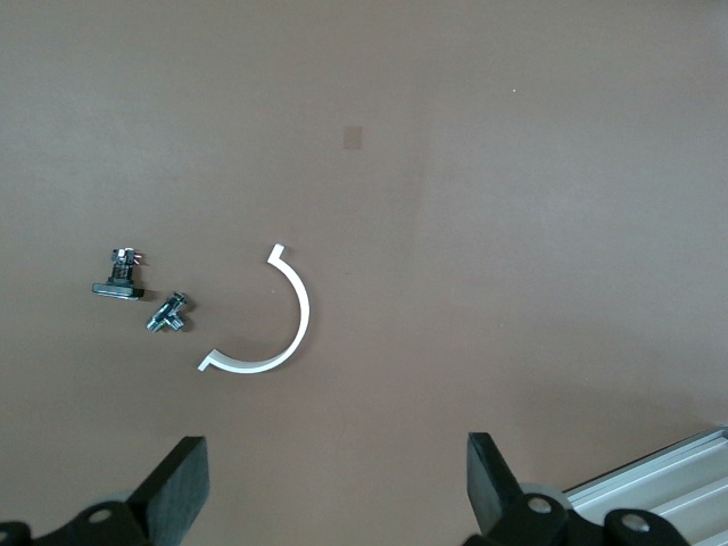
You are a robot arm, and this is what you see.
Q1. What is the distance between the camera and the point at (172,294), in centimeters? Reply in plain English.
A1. The z-distance from the camera to the point at (172,294) is 58.2 centimeters.

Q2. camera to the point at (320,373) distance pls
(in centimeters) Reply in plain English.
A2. The distance from the camera to the point at (320,373) is 59.5 centimeters.

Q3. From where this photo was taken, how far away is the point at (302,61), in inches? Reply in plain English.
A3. From where the picture was taken, the point at (302,61) is about 21.7 inches away.

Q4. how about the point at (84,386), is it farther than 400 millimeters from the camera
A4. Yes.

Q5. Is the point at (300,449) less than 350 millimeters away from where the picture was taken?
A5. No.

